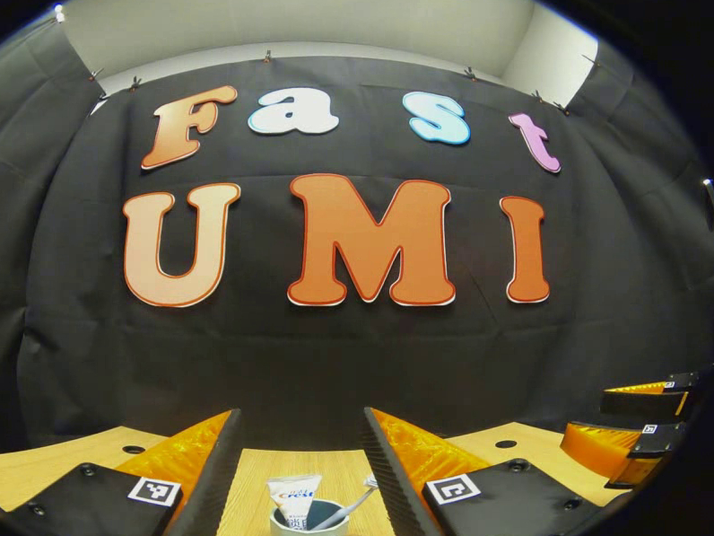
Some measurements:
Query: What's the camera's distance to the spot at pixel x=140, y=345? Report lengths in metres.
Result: 0.489
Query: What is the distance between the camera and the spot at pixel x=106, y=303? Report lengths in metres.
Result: 0.487
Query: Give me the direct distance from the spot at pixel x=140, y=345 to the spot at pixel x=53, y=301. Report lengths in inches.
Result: 10.8
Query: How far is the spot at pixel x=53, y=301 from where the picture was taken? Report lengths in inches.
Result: 15.0
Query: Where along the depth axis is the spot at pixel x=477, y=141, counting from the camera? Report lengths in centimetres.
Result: 72.7
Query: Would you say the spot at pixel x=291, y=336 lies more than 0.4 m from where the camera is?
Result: Yes
